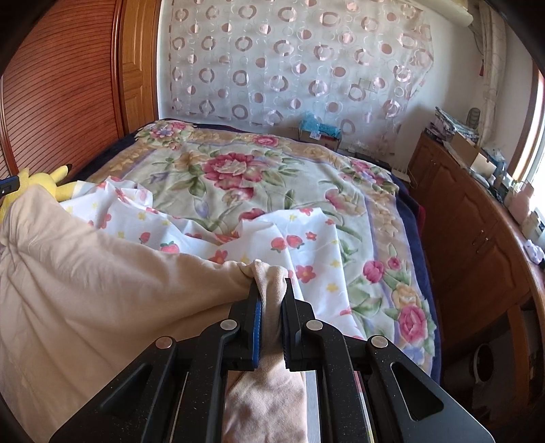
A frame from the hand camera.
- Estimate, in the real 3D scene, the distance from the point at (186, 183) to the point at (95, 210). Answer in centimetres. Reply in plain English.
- Measured point to point, the point at (186, 183) and the point at (95, 210) are 36.2 cm apart.
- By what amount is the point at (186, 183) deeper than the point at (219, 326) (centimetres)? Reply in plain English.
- Behind the point at (219, 326), at a greater camera distance, sits the point at (186, 183), by 64.8 cm.
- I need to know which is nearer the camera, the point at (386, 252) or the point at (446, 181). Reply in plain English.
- Between the point at (446, 181) and the point at (386, 252), the nearer to the camera turns out to be the point at (386, 252).
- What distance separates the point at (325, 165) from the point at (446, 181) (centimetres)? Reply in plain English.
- The distance separating the point at (325, 165) and the point at (446, 181) is roughly 88.3 cm.
